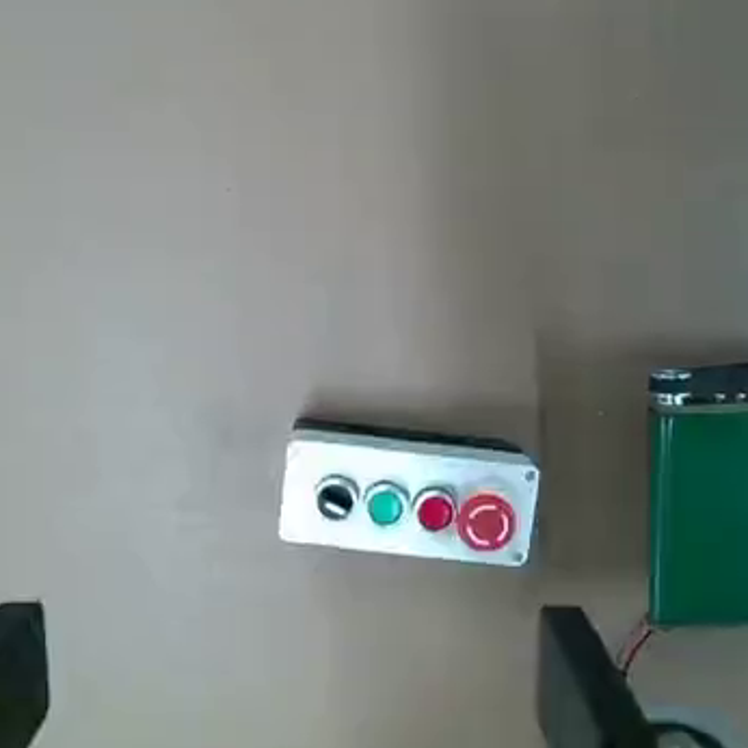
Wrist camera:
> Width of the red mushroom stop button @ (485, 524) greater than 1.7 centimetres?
yes
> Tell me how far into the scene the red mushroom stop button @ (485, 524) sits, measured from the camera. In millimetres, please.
546 millimetres
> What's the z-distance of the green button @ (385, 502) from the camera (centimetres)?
55.4 centimetres
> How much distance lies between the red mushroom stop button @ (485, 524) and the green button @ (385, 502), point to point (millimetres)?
66 millimetres
